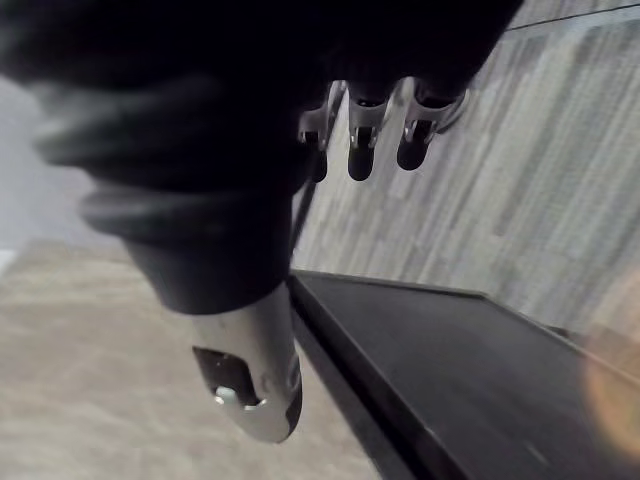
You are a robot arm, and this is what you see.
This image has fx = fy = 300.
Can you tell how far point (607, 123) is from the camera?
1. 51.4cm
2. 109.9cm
1
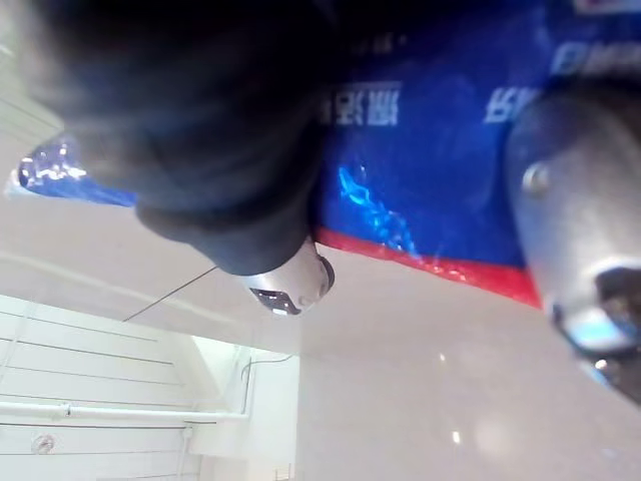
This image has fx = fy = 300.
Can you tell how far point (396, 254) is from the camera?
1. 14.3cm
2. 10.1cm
2
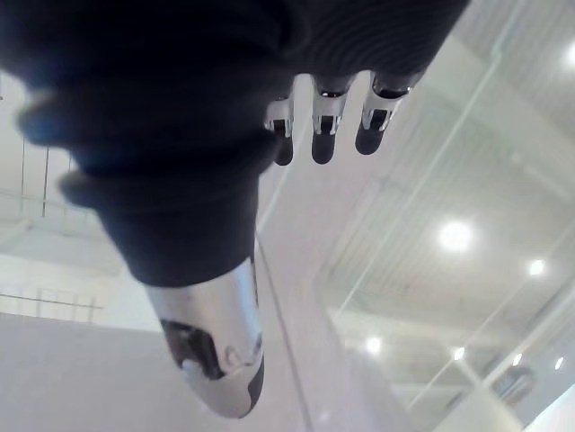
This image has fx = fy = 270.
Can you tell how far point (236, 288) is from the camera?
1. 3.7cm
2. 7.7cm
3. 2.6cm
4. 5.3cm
2
